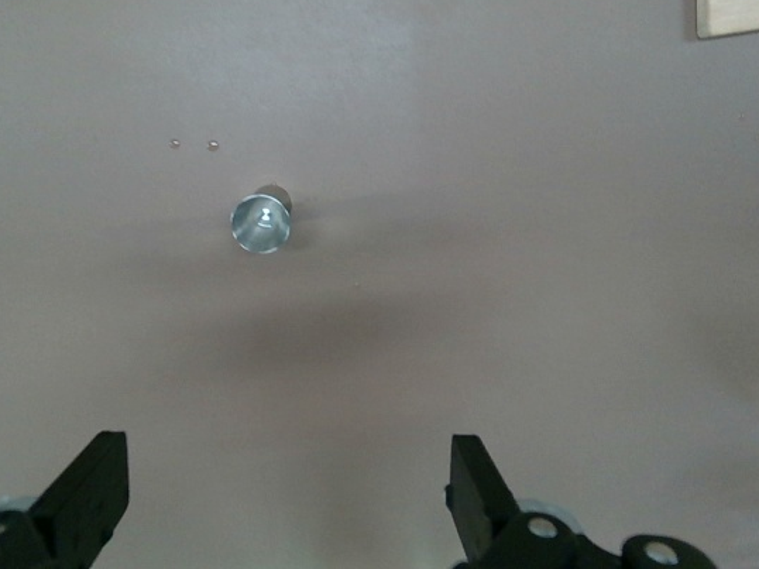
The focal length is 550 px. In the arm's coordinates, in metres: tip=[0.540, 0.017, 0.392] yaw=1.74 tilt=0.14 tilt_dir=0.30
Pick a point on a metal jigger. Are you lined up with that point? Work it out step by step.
Metal jigger: at (261, 220)
Going straight down, the gripper lands at: (309, 210)
Error right in the picture ≈ -0.036 m
Error up in the picture ≈ 0.012 m
Picture right, in the arm's axes = (cos(yaw), sin(yaw)) = (cos(1.74), sin(1.74)) = (-0.168, 0.986)
Picture up, in the arm's axes = (-sin(yaw), cos(yaw)) = (-0.986, -0.168)
Move = error right × picture right + error up × picture up = -0.036 × (-0.168, 0.986) + 0.012 × (-0.986, -0.168) = (-0.006, -0.038) m
Target = tip + move = (0.540, 0.017) + (-0.006, -0.038) = (0.534, -0.021) m
Distance to move = √((-0.006)² + (-0.038)²) = 0.038 m
Lined up (within 0.02 m)? 0.038 ≥ 0.02, so no
